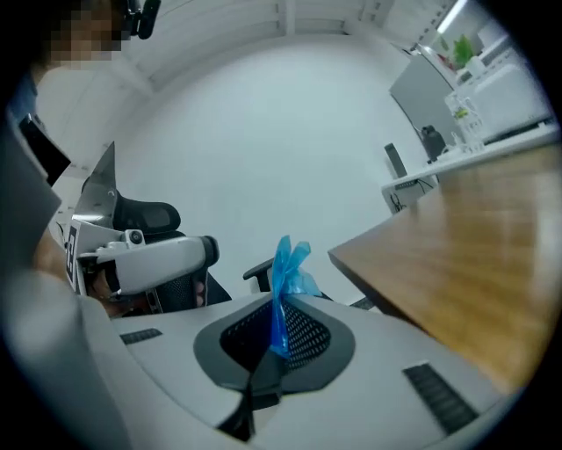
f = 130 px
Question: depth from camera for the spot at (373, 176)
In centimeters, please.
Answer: 70.9 cm

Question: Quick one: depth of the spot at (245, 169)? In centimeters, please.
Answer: 74.0 cm

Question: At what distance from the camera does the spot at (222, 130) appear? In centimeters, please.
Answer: 73.4 cm

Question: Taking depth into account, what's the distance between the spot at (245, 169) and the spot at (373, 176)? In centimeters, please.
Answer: 79.9 cm

